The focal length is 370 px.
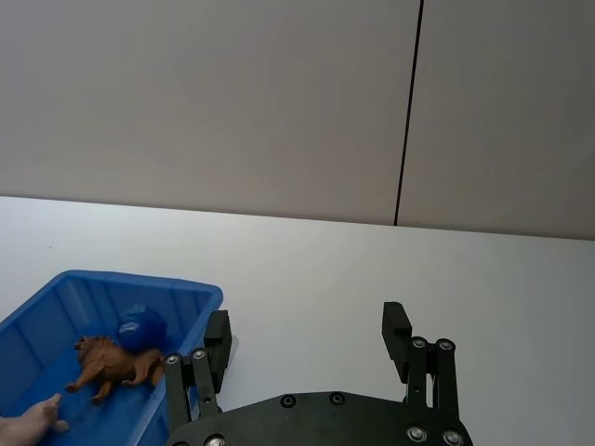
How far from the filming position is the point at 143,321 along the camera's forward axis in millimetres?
339

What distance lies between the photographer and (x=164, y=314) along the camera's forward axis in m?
0.372

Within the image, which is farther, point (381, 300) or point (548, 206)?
point (548, 206)

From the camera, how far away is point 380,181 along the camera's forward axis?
0.545m

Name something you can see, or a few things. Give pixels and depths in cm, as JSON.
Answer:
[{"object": "ball", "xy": [139, 328], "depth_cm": 33.4}, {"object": "box", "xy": [185, 292], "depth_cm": 35.1}, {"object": "lion", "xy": [112, 363], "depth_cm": 32.9}]

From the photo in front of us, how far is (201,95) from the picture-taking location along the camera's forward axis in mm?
529

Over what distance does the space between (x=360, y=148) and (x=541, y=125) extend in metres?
0.228

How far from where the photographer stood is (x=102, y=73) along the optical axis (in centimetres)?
53.8

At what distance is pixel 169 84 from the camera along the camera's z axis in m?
0.528

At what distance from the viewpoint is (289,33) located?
46.5 centimetres

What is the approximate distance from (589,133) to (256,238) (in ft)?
1.498

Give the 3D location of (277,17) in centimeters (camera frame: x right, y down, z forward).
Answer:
(-2.2, -26.0, 45.8)

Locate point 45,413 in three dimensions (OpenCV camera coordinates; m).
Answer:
(-0.201, 0.153, 0.292)

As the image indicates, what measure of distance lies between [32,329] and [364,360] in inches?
12.43

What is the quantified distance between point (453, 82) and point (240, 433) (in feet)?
1.555

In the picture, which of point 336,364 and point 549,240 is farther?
point 549,240

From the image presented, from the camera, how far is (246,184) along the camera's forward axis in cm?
59.1
